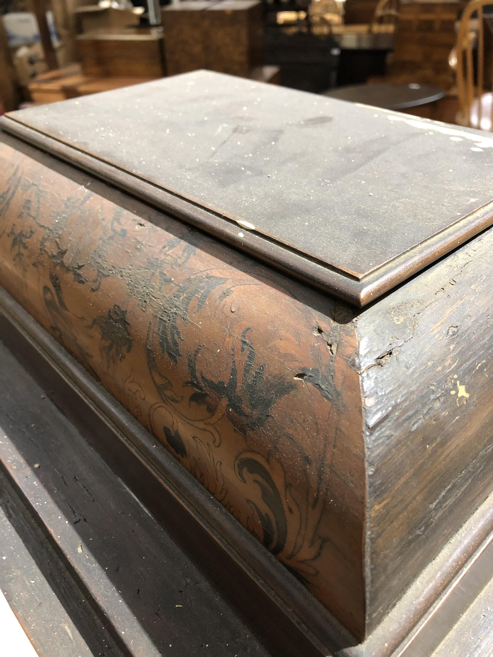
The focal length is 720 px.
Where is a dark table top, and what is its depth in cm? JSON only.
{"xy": [388, 95], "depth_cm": 315.1}
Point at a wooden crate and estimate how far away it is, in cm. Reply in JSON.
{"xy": [122, 54], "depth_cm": 392.2}
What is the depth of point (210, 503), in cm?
159.1
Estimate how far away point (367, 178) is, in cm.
167.3
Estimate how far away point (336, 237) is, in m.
1.533
